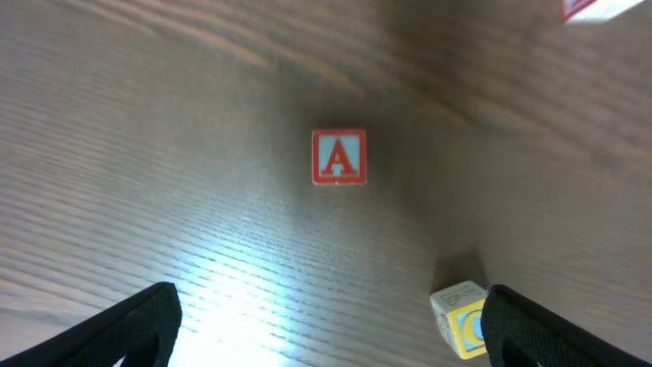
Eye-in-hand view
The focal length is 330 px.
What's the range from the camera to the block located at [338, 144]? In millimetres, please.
183 mm
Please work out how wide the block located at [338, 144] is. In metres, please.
0.029 m
